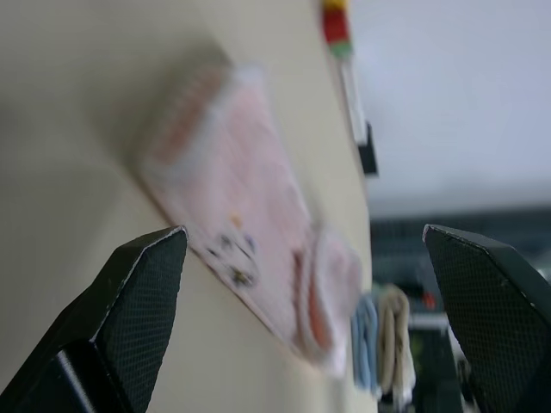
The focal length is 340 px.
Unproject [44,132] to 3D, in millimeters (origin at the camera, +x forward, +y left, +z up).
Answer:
(90, 62, 20)

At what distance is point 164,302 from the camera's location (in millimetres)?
82

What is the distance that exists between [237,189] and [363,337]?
17.85 inches

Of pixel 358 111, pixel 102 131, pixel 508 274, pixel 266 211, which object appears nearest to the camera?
pixel 508 274

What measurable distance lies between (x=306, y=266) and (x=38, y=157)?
0.728ft

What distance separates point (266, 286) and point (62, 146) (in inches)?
5.90

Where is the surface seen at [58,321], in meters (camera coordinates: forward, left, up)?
(0.060, 0.039, -0.020)

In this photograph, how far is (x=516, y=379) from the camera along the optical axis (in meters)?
0.064

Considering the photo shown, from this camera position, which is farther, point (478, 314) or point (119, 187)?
point (119, 187)

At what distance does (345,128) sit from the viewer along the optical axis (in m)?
0.671

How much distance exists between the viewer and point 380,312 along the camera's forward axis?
0.550 meters

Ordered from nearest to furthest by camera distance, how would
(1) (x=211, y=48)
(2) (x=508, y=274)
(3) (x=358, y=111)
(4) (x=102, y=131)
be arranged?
(2) (x=508, y=274)
(4) (x=102, y=131)
(1) (x=211, y=48)
(3) (x=358, y=111)

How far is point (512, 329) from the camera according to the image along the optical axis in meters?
0.064

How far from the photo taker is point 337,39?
22.40 inches

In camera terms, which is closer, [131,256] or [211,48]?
[131,256]

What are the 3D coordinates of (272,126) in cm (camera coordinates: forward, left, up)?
(24.0, 0.2, 5.7)

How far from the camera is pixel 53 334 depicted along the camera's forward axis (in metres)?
0.057

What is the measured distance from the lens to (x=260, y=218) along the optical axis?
0.698ft

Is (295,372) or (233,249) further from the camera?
(295,372)

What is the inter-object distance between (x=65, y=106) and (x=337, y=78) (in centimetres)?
60.6

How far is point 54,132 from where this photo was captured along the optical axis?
9.3 cm

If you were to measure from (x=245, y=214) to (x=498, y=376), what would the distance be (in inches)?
5.61

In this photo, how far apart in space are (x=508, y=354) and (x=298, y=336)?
21.6 centimetres
